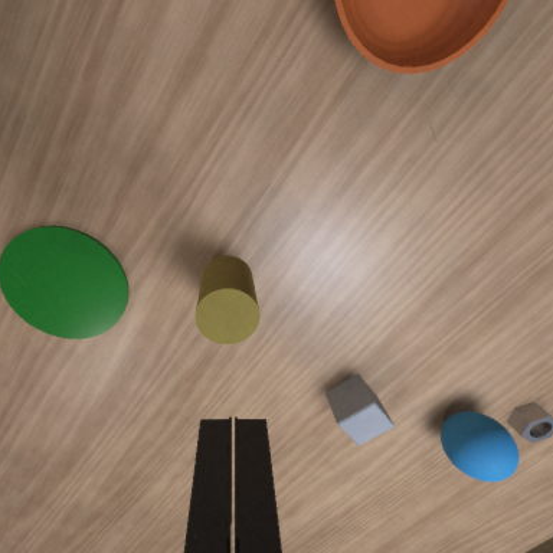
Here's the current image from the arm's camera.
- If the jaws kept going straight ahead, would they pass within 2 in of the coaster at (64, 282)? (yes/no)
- no
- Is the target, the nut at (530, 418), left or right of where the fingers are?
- Hmm, right.
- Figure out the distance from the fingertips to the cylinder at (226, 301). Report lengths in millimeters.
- The fingertips are 76 mm from the cylinder at (226, 301).
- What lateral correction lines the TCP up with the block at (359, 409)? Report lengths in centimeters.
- About 10.2 cm to the right.
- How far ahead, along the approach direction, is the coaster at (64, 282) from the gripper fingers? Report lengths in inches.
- Around 4.9 in to go.
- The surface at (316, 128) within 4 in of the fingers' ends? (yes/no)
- no
